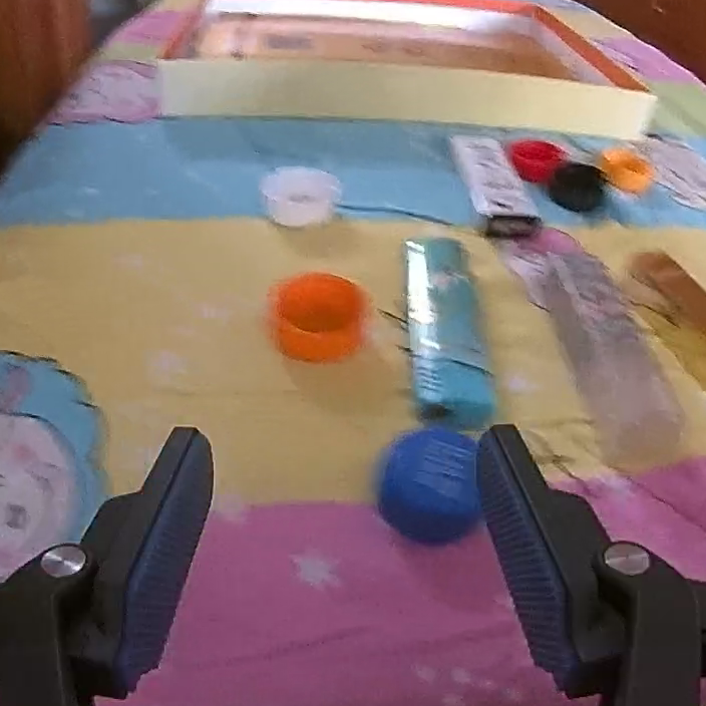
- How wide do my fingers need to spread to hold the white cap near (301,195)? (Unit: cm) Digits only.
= 3.2
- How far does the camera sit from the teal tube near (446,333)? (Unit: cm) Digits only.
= 18.5
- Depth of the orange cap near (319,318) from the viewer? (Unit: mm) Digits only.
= 195
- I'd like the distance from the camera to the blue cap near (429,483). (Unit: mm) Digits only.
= 137
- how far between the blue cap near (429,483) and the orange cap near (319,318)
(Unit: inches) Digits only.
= 2.9
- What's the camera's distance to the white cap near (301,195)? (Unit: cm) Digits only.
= 24.6
